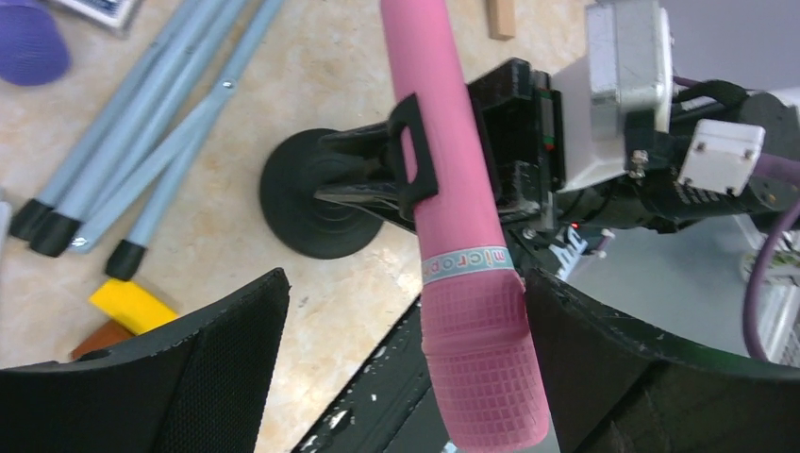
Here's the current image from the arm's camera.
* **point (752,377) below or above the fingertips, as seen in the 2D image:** below
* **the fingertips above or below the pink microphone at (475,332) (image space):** above
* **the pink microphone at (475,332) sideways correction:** 23 millimetres right
